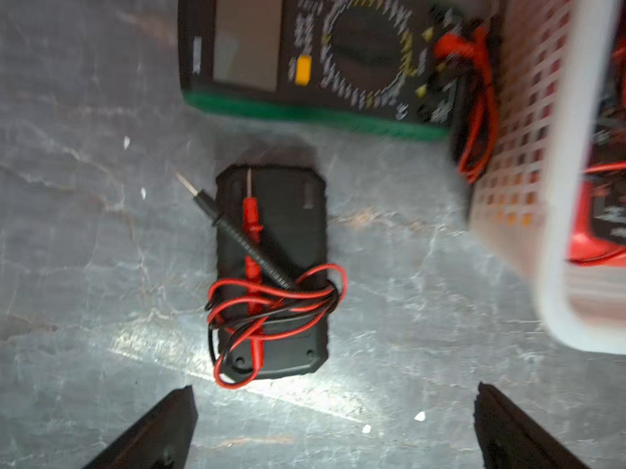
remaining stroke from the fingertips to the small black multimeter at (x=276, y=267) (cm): 7
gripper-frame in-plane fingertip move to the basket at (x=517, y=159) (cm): right: 11 / up: 5
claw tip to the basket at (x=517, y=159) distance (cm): 16
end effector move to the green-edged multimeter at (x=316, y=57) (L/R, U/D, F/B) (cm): left: 1 / up: 10 / forward: 13
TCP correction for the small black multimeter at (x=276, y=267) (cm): left: 3 / up: 0
